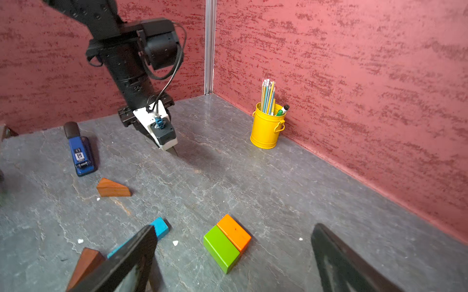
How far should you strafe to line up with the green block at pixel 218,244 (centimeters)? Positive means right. -2.3
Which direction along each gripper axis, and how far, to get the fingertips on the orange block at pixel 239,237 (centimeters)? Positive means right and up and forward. +1.3, -17.8, +12.5
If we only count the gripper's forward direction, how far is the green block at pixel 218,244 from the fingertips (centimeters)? 11.1
